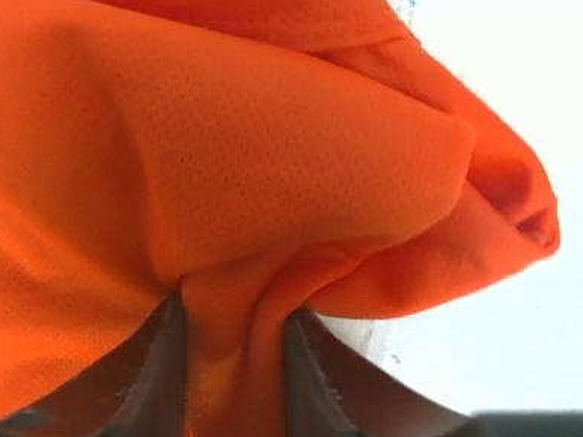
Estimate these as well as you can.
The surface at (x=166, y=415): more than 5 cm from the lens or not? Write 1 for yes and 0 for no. 1
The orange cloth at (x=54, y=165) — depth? 12.6 cm
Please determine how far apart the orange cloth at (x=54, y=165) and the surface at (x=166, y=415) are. 6.4 cm
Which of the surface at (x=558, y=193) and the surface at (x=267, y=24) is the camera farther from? The surface at (x=558, y=193)
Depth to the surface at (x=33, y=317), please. 13.9 cm
